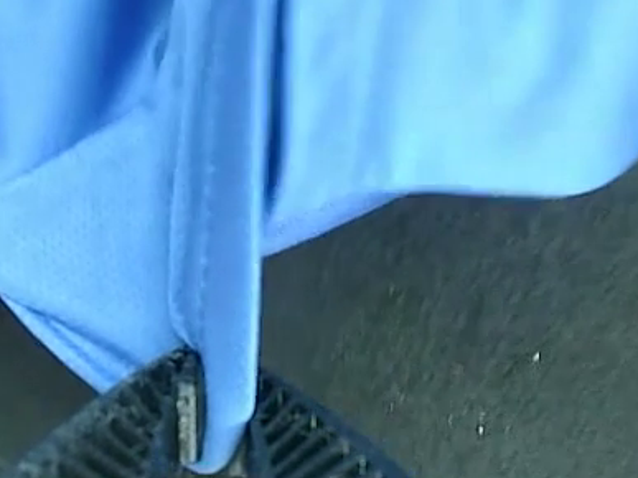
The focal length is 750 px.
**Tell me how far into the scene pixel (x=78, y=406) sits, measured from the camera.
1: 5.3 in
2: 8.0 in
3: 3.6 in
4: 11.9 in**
2

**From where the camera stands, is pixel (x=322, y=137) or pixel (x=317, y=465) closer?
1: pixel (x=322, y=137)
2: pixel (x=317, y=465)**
2

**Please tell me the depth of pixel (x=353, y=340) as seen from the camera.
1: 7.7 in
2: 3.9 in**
1

